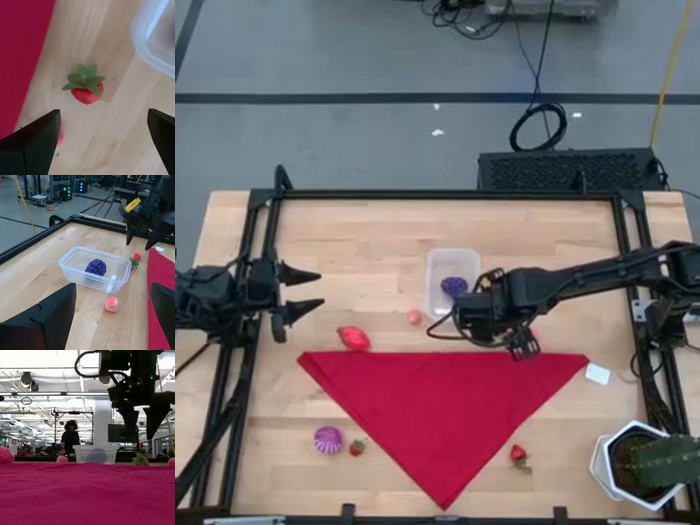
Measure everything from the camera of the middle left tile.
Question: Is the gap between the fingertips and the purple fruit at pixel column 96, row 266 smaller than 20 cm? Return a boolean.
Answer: False

